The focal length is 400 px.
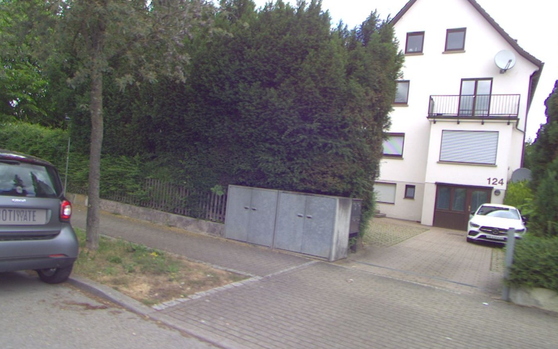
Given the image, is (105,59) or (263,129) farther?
(263,129)

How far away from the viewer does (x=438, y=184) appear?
19841mm

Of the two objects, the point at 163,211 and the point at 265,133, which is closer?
the point at 265,133

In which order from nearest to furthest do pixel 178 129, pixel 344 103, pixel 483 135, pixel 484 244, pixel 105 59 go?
pixel 105 59 < pixel 344 103 < pixel 178 129 < pixel 484 244 < pixel 483 135

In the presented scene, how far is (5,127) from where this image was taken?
1544cm

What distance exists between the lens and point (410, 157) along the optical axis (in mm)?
21826

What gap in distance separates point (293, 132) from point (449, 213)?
45.0 feet

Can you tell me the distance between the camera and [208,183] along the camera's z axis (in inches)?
387

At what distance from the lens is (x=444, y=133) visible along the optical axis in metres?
20.0

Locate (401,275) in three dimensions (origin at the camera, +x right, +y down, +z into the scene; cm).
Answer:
(236, 186, 769)

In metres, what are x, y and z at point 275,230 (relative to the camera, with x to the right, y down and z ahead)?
(-0.07, 1.16, 8.68)

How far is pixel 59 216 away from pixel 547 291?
276 inches

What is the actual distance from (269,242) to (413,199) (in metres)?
14.9

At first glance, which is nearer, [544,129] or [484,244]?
[544,129]

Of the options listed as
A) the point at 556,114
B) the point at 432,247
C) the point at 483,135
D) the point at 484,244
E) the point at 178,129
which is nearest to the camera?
the point at 556,114

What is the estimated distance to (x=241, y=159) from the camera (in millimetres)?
9407

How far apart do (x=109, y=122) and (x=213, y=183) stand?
3711 mm

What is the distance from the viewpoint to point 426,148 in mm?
21496

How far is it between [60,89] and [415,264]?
10925mm

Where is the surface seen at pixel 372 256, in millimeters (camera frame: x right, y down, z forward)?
(2191, 1853, 9419)

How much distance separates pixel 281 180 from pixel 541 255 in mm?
4997

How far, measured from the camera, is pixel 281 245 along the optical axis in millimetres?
8605

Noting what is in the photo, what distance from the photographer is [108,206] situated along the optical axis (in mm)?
11693
